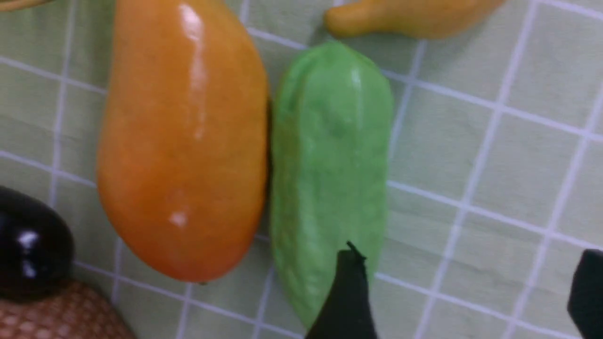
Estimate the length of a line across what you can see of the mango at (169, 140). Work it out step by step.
Physical span ~ 6.5 cm
Edges: (100, 140), (267, 142)
Apparent span = sqrt((267 - 100)**2 + (142 - 140)**2) = 167 px
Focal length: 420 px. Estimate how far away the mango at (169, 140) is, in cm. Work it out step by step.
Distance = focal length * physical span / apparent span = 420 * 6.5 / 167 = 16.3 cm
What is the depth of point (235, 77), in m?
0.161
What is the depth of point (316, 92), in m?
0.161
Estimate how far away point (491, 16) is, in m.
0.193
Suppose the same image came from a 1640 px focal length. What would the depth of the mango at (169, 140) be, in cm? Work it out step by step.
Distance = focal length * physical span / apparent span = 1640 * 6.5 / 167 = 63.8 cm
